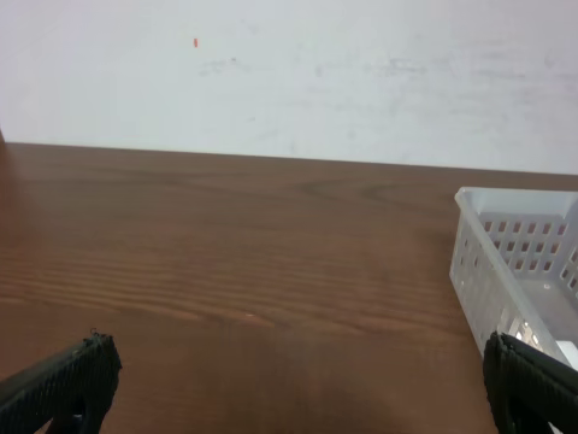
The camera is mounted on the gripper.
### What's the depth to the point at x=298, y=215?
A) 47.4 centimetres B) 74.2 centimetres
A

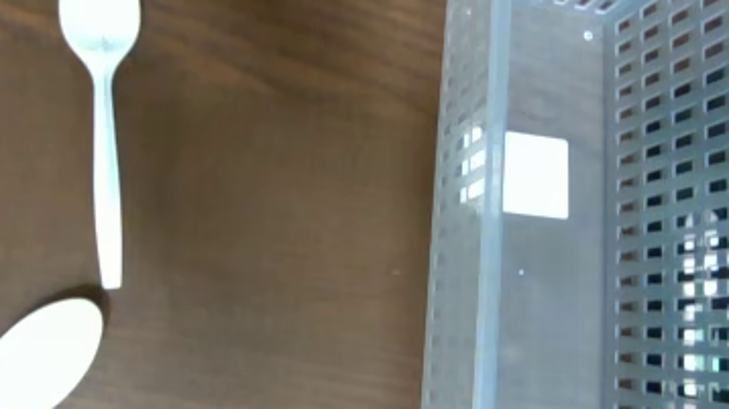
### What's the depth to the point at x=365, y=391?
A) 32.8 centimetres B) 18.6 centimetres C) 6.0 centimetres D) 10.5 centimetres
A

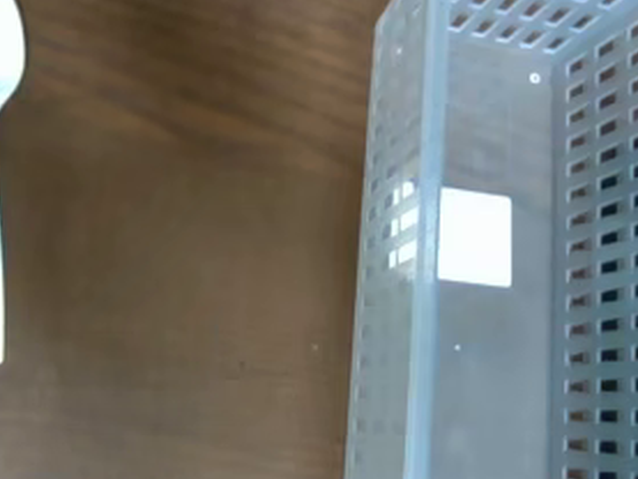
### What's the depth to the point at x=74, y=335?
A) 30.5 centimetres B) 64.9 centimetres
A

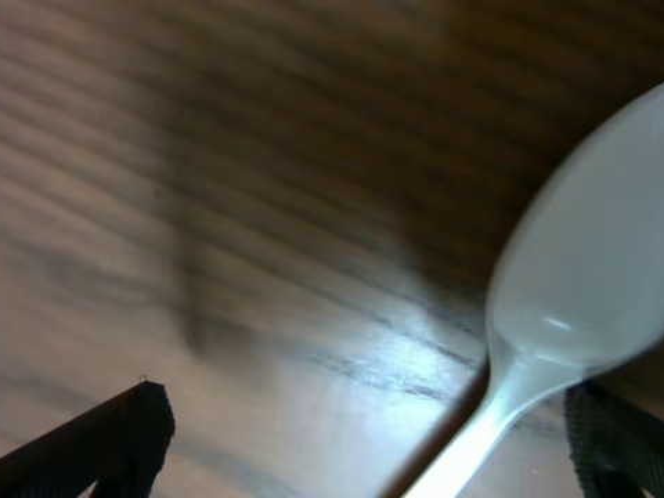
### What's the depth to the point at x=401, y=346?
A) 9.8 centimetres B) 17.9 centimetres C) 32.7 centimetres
A

